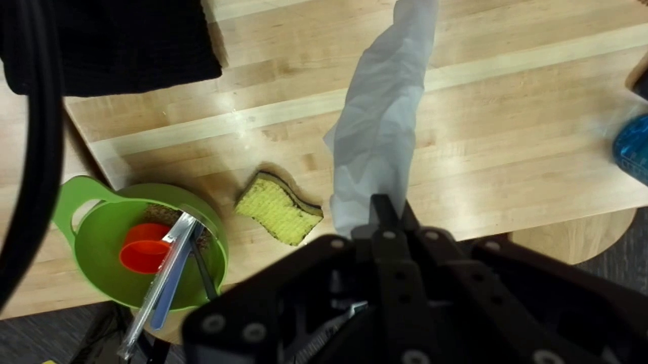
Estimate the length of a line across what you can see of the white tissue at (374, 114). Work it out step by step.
Real span ≈ 3.5 cm
Edges: (342, 109), (415, 122)
Span in the image = √((415 - 342)² + (122 - 109)²) = 74 px
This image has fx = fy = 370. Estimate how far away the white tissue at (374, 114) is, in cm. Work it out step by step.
Distance = focal length · real span / span in the image = 370 · 3.5 / 74 = 17.5 cm
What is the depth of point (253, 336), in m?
0.087
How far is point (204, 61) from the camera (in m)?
0.405
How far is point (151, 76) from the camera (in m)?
0.411
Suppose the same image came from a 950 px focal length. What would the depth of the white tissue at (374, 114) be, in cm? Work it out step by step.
Distance = focal length · real span / span in the image = 950 · 3.5 / 74 = 44.9 cm
